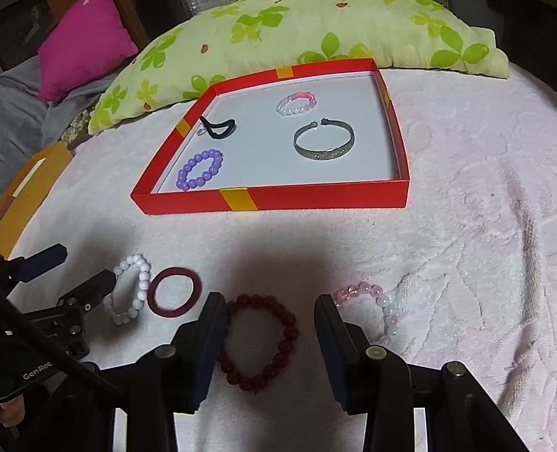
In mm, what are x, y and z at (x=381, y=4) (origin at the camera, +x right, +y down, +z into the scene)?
(176, -367, 326)

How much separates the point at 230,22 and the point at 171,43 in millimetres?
136

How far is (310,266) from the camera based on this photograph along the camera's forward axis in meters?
0.20

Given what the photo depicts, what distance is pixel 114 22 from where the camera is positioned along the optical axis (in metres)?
0.59

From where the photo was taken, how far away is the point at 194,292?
0.674 feet

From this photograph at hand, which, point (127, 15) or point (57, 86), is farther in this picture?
point (127, 15)

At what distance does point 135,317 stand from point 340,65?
0.41 meters

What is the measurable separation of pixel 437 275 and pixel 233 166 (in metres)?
0.22

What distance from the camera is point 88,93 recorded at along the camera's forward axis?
0.63 m

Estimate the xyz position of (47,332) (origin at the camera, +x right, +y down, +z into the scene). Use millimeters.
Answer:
(-132, 62, 108)

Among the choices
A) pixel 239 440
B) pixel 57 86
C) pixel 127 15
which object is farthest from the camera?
pixel 127 15

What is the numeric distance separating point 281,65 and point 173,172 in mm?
250

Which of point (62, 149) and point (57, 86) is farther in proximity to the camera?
point (57, 86)

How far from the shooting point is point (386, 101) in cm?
27.4

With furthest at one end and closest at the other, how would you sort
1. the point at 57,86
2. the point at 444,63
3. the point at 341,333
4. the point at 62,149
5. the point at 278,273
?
the point at 57,86 → the point at 62,149 → the point at 444,63 → the point at 278,273 → the point at 341,333

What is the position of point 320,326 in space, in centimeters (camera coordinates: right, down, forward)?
(1.7, 4.0, 10.4)

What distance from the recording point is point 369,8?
325 millimetres

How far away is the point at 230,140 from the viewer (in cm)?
32.3

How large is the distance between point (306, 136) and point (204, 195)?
0.420ft

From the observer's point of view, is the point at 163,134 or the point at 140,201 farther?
the point at 163,134

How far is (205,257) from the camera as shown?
22.7 centimetres

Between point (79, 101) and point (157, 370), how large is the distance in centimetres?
87.2

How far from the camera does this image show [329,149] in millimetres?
255
